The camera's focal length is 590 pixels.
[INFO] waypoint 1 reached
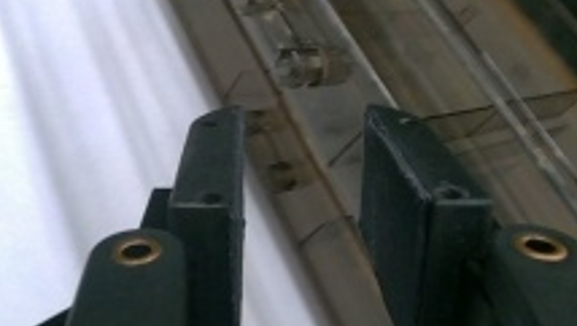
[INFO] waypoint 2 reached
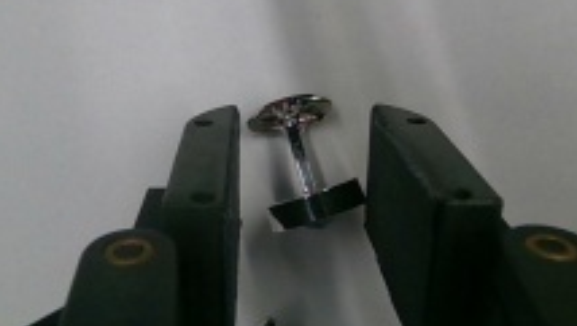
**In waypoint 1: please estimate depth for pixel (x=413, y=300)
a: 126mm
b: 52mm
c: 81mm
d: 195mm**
c

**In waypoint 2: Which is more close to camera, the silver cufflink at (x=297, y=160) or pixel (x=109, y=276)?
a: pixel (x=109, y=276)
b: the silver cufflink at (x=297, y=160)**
a

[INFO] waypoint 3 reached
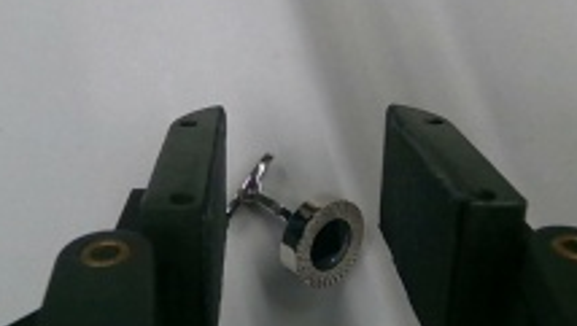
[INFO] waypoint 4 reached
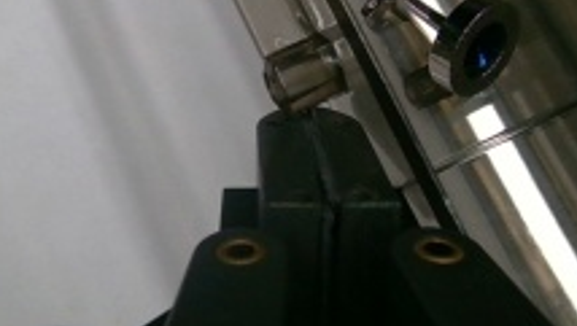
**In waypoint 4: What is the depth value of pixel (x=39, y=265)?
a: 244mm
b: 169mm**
b

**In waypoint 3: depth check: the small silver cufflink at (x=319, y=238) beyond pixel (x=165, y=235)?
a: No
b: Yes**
b

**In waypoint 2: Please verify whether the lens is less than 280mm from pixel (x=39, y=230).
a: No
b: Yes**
b

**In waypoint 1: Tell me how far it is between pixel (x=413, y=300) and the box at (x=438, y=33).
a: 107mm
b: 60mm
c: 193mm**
a

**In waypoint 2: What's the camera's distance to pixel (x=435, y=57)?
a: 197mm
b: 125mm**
b

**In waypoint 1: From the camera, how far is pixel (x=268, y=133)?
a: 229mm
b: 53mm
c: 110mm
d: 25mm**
a

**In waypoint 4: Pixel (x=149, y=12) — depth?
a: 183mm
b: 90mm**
a

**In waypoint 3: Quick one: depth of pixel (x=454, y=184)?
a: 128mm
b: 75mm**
b

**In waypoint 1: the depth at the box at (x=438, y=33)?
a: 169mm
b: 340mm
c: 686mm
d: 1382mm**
a

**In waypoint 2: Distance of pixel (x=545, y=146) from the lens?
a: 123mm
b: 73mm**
a

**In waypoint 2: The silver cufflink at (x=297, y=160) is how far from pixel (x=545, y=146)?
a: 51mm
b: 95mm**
a

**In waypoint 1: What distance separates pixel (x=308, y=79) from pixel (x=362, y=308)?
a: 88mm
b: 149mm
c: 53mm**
a

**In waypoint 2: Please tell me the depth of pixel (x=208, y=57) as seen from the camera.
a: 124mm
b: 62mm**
a

